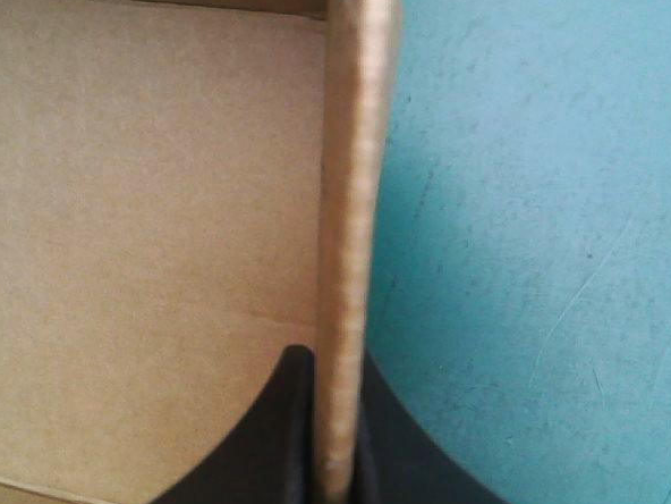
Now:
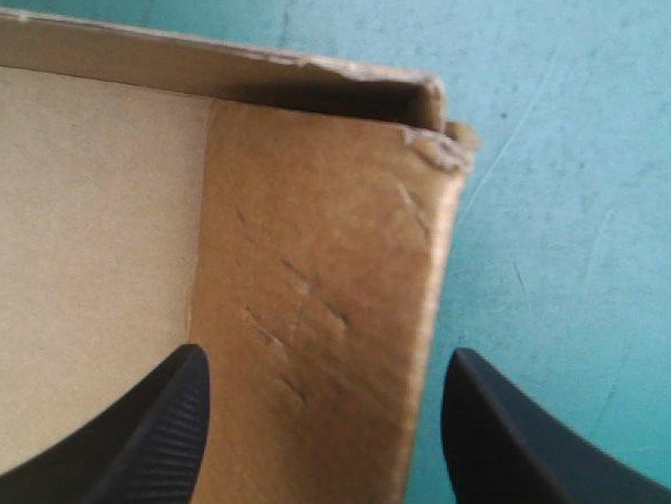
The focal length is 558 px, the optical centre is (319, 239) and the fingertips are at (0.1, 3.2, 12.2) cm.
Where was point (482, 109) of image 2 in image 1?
[572, 250]
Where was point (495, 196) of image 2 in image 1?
[580, 316]
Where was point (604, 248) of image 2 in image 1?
[668, 367]
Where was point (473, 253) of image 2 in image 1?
[560, 357]
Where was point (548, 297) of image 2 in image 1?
[620, 401]
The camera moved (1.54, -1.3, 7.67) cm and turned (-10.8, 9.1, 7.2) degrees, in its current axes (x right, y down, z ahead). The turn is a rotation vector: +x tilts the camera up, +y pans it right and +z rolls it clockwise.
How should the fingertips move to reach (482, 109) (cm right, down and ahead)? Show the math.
Match in image 1: (572, 250)
Lens distortion: small, but the shift is too small to rely on once the turn is undone
Estimated depth ~ 18.6 cm
Right of the camera = (x - centre x) * depth / focal length = (482 - 319) * 18.6 / 558 = 5.4 cm
Down from the camera = (y - centre y) * depth / focal length = (109 - 239) * 18.6 / 558 = -4.3 cm
From the fingertips = (right, down, depth) - fingertips = (5.4, -4.3, 18.6) - (0.1, 3.2, 12.2) = (5.3, -7.5, 6.4) cm
Would the fingertips close on that exact spot? no
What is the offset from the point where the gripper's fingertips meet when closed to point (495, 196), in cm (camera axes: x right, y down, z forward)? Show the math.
Match in image 1: (580, 316)
Lens distortion: small, but the shift is too small to rely on once the turn is undone
Estimated depth ~ 19.0 cm
Right of the camera = (x - centre x) * depth / focal length = (495 - 319) * 19.0 / 558 = 6.0 cm
Down from the camera = (y - centre y) * depth / focal length = (196 - 239) * 19.0 / 558 = -1.5 cm
From the fingertips = (right, down, depth) - fingertips = (6.0, -1.5, 19.0) - (0.1, 3.2, 12.2) = (5.9, -4.7, 6.8) cm
Would the fingertips close on that exact spot? no
